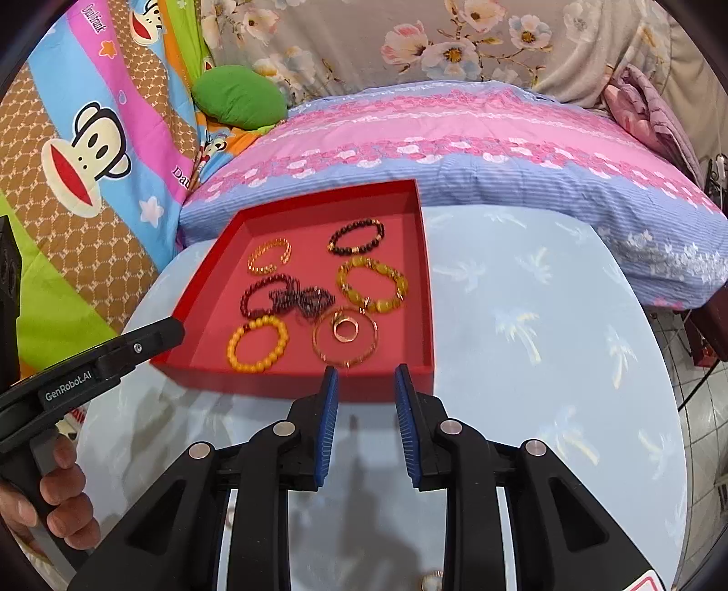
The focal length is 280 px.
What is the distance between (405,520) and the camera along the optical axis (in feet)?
0.440

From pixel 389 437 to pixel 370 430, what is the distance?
1.4 centimetres

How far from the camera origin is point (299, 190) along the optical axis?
1.274 feet

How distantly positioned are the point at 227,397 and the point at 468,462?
215mm

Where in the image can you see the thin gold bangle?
(345, 338)

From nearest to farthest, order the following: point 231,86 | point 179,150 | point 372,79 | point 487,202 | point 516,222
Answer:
point 516,222 → point 487,202 → point 179,150 → point 231,86 → point 372,79

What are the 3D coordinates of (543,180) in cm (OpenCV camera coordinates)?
(24.5, -17.2, 30.4)

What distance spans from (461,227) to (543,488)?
0.290 m

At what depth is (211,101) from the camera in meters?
0.583

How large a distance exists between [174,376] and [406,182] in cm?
31.5

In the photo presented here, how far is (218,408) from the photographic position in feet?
0.688

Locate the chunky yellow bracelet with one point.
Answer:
[372,284]

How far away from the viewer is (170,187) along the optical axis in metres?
0.429

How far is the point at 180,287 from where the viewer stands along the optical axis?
0.345 metres

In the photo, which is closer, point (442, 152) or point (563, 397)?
point (563, 397)

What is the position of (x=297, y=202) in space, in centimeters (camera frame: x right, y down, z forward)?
(-8.5, -13.1, 33.2)

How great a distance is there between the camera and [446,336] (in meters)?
0.213

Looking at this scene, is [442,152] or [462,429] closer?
[462,429]

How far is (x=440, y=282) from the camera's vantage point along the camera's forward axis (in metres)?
0.250
